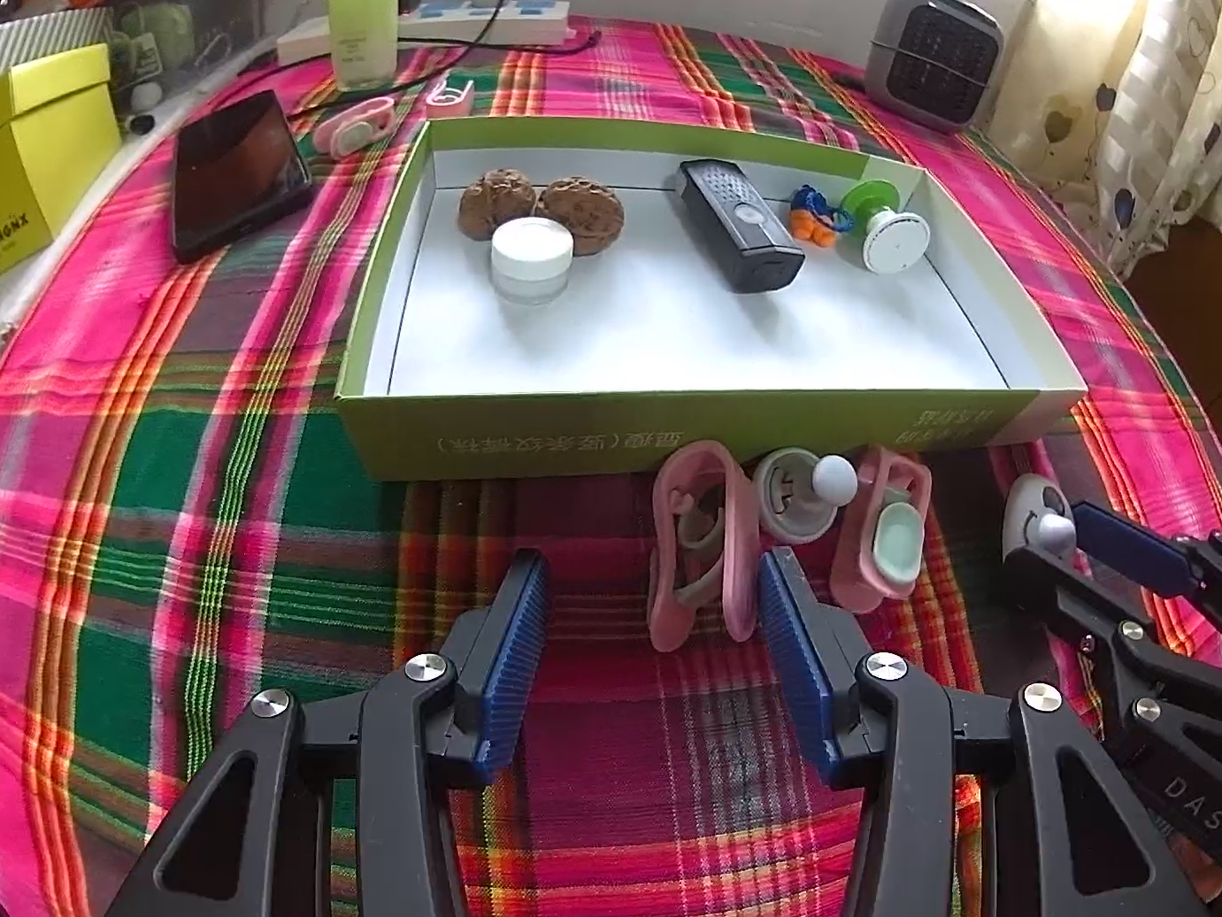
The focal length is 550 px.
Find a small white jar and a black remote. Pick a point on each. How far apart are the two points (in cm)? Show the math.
Small white jar: at (532, 250), depth ≈ 16.4 cm
Black remote: at (753, 250), depth ≈ 17.9 cm
Offset in the image plane ≈ 7.3 cm
Depth offset = 17.9 - 16.4 = 1.5 cm
Total distance = √(offset in the image plane² + depth offset²) = √(7.3² + 1.5²) = 7.5 cm
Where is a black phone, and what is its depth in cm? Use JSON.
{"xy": [237, 174], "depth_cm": 18.9}
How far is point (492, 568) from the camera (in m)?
0.127
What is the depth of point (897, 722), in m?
0.063
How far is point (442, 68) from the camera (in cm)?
29.3
